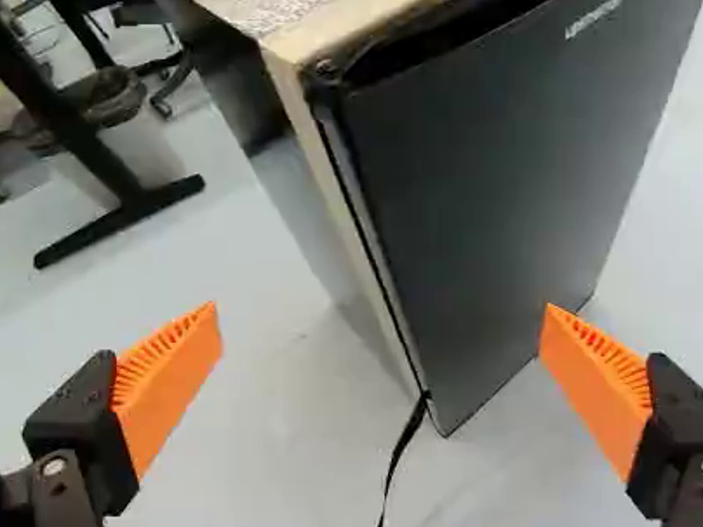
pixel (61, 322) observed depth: 48.4 inches.
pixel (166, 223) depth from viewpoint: 53.6 inches.
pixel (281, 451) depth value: 35.0 inches.
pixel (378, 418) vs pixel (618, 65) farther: Pixel (378, 418).
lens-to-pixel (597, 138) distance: 17.1 inches.
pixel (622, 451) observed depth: 4.9 inches.
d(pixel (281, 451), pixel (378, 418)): 8.1 inches.
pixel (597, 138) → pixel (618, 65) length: 3.5 inches.
